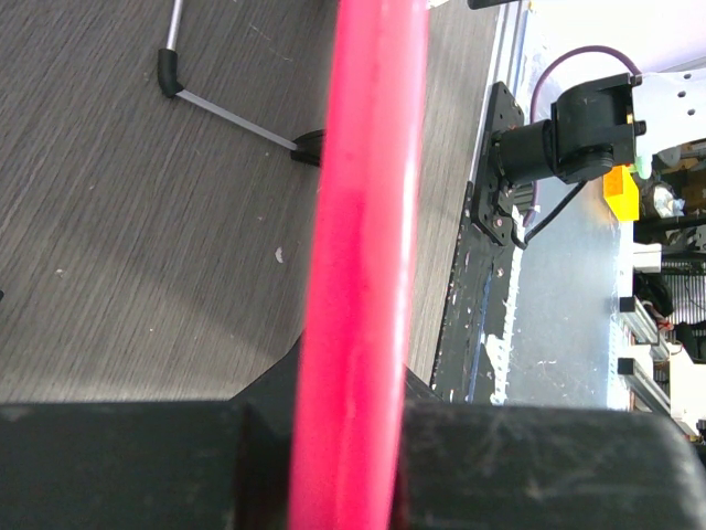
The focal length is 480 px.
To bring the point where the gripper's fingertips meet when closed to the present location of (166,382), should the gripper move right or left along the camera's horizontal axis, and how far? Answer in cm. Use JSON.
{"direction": "left", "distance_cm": 9.5}

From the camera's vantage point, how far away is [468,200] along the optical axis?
0.509 meters

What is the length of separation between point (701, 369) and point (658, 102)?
31.13 inches

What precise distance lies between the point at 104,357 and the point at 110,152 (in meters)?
0.104

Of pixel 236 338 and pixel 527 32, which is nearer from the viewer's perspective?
pixel 236 338

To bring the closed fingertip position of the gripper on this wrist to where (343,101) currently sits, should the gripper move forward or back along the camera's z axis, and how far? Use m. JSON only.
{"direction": "back", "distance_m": 0.093}

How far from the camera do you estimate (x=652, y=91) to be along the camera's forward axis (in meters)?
0.433

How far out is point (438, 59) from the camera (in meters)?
0.497

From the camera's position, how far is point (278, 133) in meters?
0.326

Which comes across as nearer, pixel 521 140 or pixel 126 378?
pixel 126 378

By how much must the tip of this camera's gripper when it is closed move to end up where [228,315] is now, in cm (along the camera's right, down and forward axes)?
(-7.0, 1.1, 13.5)

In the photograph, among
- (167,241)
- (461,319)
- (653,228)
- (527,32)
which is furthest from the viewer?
(653,228)

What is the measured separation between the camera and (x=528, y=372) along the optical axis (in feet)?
1.850

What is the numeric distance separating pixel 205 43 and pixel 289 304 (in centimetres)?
17.2

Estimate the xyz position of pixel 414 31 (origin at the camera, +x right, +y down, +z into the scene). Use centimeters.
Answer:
(0.7, -2.9, 5.8)

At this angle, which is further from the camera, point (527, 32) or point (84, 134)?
point (527, 32)

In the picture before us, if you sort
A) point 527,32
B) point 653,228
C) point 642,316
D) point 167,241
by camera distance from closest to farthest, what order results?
point 167,241
point 527,32
point 642,316
point 653,228

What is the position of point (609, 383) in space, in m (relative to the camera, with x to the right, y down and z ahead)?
(0.419, 0.194, 0.779)

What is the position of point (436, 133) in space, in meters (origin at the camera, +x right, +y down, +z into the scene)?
(0.083, -0.132, 0.478)

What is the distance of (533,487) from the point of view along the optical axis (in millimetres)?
31

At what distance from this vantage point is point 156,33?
0.268m

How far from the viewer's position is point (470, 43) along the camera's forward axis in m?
0.556

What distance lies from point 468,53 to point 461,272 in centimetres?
25.9

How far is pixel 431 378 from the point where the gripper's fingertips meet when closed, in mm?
302

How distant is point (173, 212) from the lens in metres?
0.265

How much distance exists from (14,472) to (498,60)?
66.7 centimetres

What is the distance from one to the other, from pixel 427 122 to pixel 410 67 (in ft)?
1.420
